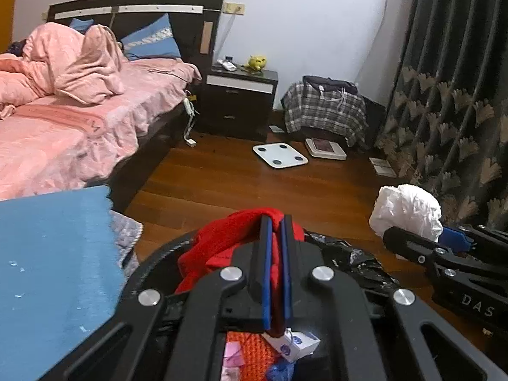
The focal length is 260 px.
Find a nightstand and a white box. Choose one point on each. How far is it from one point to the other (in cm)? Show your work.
Nightstand: pixel (234, 104), depth ≈ 176.3 cm
White box: pixel (295, 345), depth ≈ 28.8 cm
Offset across the image ≈ 70.6 cm
Depth offset = 176.3 − 28.8 = 147.5 cm
Straight-line distance = √(offset across the image² + depth offset²) = √(70.6² + 147.5²) = 163.5 cm
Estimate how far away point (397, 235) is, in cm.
16.7
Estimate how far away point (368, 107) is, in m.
1.954
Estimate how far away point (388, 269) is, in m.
0.993
